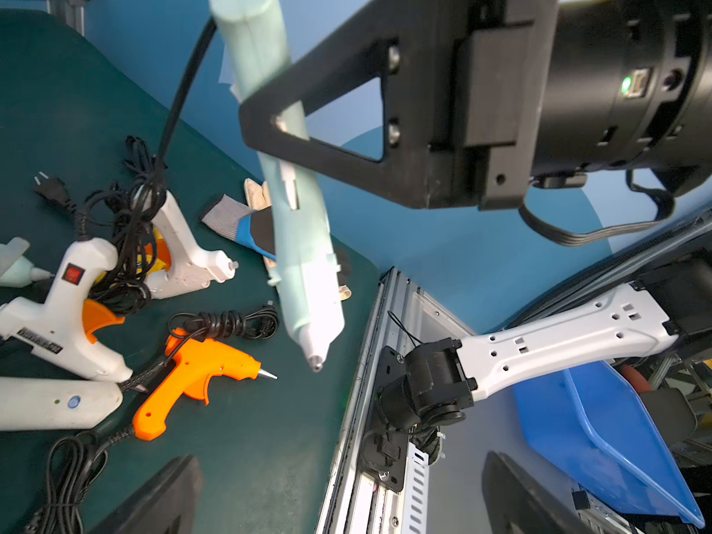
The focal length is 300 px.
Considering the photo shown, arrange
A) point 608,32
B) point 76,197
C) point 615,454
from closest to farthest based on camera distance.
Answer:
point 608,32
point 76,197
point 615,454

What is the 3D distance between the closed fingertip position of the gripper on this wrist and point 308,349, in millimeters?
49

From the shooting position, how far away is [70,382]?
0.232 m

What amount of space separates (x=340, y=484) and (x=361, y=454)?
1.59 inches

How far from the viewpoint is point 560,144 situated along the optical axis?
0.352ft

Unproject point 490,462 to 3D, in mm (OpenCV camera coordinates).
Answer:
(40, 55, 88)

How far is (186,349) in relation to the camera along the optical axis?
0.301 m

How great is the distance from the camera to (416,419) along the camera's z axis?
37.6 cm

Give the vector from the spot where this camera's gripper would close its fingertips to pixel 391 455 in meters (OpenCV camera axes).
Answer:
(0.049, 0.175, 0.288)

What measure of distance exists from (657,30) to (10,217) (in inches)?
18.82

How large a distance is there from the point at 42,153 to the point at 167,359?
0.919 feet

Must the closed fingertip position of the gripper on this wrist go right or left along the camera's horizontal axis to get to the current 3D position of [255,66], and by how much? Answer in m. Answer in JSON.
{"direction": "left", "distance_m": 0.035}

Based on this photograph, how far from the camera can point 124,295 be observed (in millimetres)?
275

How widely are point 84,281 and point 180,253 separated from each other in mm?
77

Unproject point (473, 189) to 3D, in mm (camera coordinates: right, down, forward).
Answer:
(43, -26, 114)

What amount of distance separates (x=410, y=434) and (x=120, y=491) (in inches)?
12.65

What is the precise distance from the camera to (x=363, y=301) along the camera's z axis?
54.1 cm

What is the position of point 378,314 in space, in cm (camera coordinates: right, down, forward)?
(3.8, 8.3, 53.4)

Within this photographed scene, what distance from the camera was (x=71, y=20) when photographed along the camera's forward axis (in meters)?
0.488

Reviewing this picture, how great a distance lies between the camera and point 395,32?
0.324 feet

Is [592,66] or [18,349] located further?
[18,349]

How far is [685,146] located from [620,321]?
0.941 feet

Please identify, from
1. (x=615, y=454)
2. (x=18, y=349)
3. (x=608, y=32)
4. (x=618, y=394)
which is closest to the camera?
(x=608, y=32)

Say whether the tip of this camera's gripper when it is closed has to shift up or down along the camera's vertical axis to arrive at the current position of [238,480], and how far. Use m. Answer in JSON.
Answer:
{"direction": "down", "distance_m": 0.142}

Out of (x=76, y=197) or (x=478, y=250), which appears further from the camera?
(x=478, y=250)

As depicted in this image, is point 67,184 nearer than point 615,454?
Yes

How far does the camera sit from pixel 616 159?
0.111 metres
